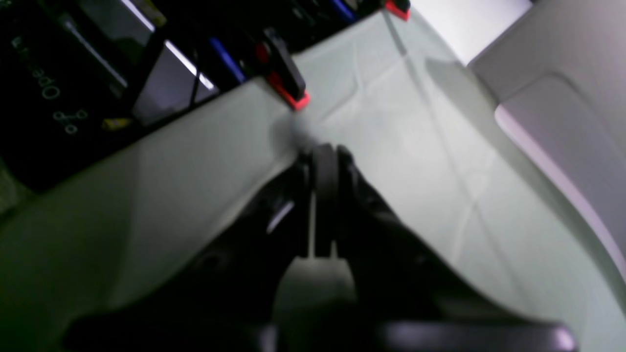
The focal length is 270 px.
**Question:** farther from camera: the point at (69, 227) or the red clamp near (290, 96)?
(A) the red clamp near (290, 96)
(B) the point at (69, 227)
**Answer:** A

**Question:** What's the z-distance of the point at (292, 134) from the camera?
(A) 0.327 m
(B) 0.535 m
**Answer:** A

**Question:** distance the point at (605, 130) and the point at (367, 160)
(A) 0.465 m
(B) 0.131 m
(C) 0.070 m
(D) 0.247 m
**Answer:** A

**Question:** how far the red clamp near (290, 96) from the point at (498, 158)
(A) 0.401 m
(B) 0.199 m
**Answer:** A

